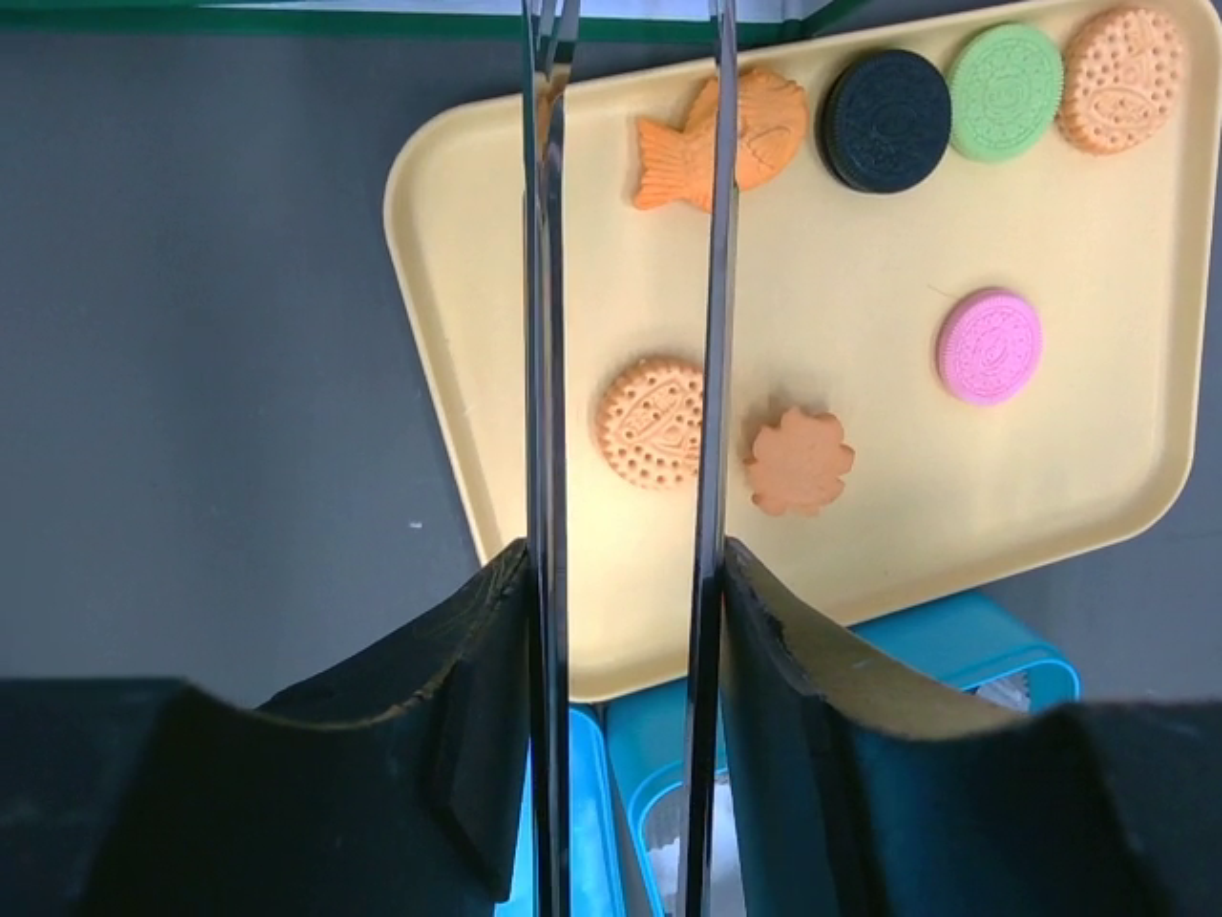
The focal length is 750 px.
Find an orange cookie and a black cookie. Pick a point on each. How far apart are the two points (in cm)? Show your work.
Orange cookie: pixel (1127, 62), depth ≈ 26.1 cm
Black cookie: pixel (884, 115), depth ≈ 25.0 cm
Gap in the image plane ≈ 9.4 cm
Depth gap = 26.1 − 25.0 = 1.1 cm
Total distance = √(gap in the image plane² + depth gap²) = √(9.4² + 1.1²) = 9.5 cm
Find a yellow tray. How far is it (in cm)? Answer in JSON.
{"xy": [965, 495], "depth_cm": 32.0}
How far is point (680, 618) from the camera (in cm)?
30.9
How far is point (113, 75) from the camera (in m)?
0.212
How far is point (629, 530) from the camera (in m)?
0.291
